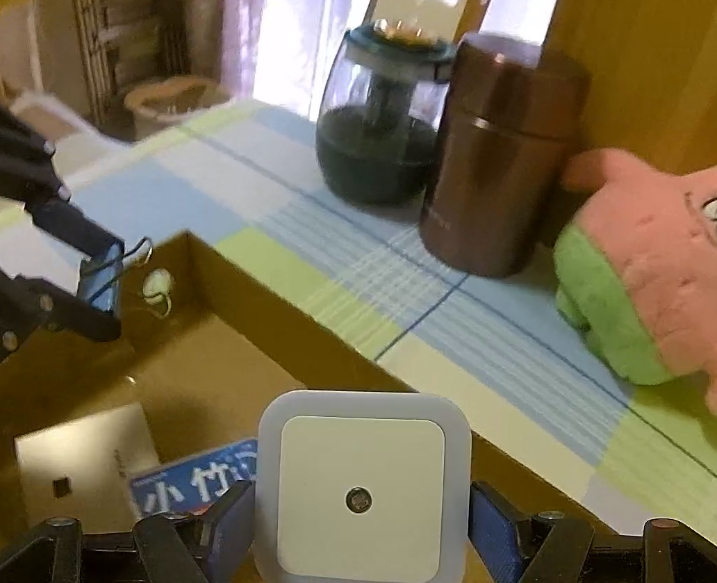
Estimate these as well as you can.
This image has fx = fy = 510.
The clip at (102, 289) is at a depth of 9 inches.
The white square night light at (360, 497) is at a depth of 5 inches.
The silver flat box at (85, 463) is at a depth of 10 inches.
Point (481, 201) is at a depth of 16 inches.
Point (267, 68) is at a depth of 69 inches.
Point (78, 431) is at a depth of 11 inches.
